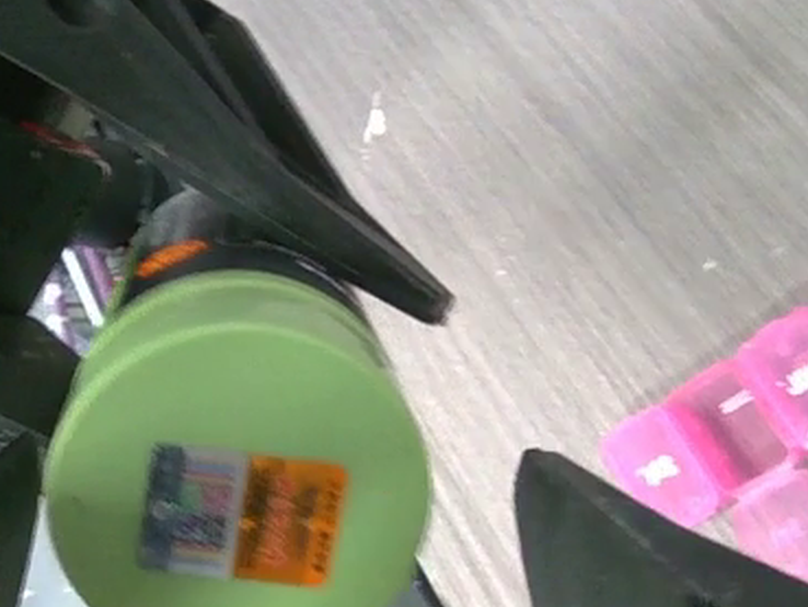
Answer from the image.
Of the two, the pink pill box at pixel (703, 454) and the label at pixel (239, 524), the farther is the pink pill box.
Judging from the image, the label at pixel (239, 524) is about 0.026 m long.
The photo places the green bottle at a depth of 0.122 m.
